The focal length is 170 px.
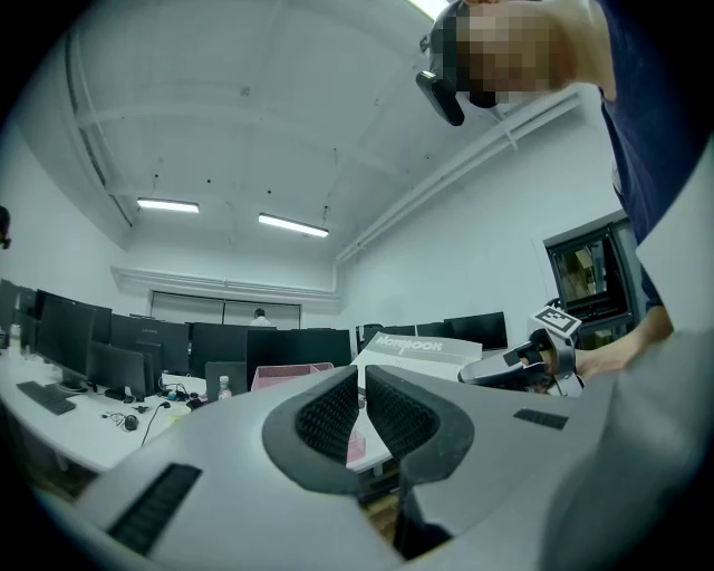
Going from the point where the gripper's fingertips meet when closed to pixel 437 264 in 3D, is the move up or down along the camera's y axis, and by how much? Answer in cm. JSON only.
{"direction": "up", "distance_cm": 32.0}

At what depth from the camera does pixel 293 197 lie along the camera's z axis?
2442 mm

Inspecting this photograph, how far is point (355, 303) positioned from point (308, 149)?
2.709m

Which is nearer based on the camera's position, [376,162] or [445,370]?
[445,370]

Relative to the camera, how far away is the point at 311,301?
11.543 ft

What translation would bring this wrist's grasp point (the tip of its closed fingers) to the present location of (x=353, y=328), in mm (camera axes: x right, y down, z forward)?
(-95, 819, 3267)

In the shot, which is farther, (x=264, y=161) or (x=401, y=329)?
(x=264, y=161)

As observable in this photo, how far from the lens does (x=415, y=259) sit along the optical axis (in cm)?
230.2

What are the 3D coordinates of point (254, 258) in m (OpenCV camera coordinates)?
(-2.017, -0.548, 3.004)

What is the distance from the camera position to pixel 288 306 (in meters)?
3.444

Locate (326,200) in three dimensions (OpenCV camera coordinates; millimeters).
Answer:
(-508, -1409, 2564)

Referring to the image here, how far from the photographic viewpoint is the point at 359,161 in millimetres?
1838

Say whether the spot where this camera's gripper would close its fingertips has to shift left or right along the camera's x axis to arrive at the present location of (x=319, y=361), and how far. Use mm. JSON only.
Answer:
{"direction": "left", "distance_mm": 191}

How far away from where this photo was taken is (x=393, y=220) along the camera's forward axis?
2344 mm

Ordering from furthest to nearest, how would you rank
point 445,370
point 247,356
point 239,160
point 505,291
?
1. point 239,160
2. point 505,291
3. point 247,356
4. point 445,370

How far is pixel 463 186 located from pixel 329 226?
94.62 inches

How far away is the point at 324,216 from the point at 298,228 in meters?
0.712

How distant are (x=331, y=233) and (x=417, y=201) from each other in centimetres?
193.2

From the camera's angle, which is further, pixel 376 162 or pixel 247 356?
pixel 376 162

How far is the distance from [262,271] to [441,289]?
3.115 metres

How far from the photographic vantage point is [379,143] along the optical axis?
5.401ft

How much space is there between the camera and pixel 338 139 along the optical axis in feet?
5.148

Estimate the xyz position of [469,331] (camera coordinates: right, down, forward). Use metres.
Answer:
(1.003, 0.413, 1.325)

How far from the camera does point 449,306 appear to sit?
5.996ft

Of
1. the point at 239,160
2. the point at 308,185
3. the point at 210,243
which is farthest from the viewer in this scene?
the point at 210,243

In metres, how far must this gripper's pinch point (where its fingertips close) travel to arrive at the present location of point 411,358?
0.162

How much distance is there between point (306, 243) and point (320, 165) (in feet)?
6.280
